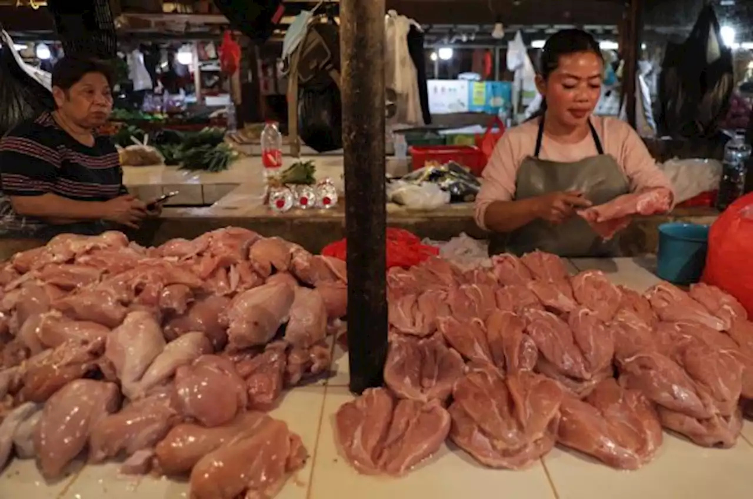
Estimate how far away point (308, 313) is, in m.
2.068
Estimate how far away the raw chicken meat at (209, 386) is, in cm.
169.2
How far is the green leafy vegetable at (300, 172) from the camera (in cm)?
471.9
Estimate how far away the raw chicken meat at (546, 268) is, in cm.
255.7
